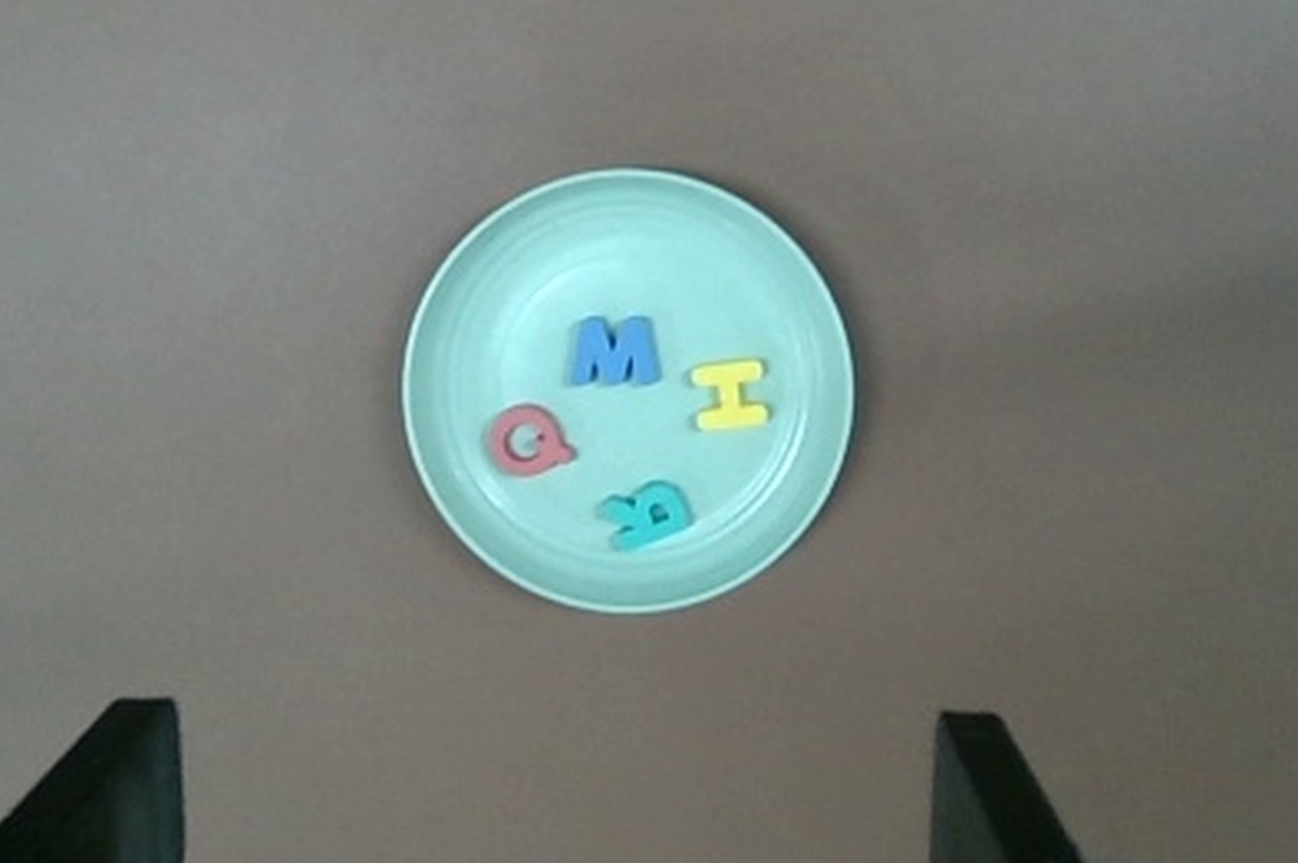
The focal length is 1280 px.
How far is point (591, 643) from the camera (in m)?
0.604
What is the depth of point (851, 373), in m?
0.561
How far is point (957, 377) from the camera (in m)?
0.588
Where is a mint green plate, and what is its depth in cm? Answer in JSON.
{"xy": [667, 508], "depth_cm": 58.6}
